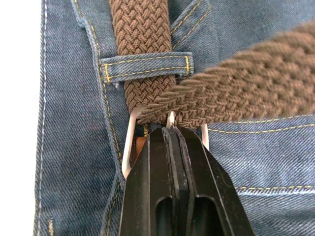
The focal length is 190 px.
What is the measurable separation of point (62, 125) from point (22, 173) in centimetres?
3.1

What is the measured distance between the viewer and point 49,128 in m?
0.10

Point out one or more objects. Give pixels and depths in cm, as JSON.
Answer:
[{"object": "silver buckle", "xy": [128, 141], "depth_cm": 9.0}, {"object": "belt", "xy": [245, 83], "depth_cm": 6.7}]

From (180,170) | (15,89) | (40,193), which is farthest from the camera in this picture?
(15,89)

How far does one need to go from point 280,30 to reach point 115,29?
4.26 inches

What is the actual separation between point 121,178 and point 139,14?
0.08 meters

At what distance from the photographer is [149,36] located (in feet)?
0.33

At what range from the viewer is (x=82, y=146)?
0.311ft

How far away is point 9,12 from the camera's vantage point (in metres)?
0.12

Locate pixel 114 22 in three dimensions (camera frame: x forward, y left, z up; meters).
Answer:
(0.102, 0.023, 0.050)

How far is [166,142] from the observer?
2.87 inches

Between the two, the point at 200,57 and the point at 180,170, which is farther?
the point at 200,57

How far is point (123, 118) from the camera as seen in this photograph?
0.10 m

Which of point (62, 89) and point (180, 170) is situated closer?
point (180, 170)

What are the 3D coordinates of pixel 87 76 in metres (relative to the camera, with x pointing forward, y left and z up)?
(0.106, 0.039, 0.022)

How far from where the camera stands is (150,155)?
0.216ft

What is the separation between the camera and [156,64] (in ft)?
0.32

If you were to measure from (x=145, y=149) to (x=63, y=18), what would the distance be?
0.10 meters
